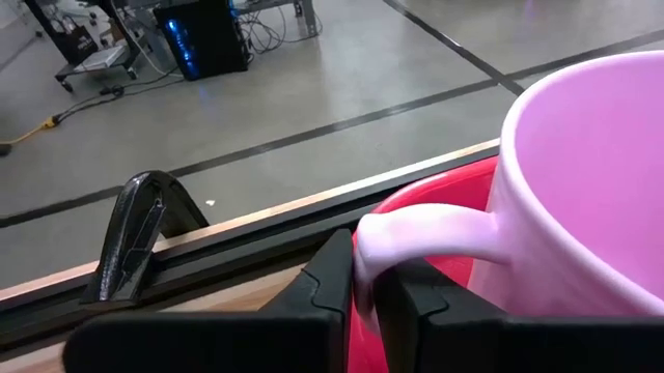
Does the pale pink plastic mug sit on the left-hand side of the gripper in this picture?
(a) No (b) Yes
a
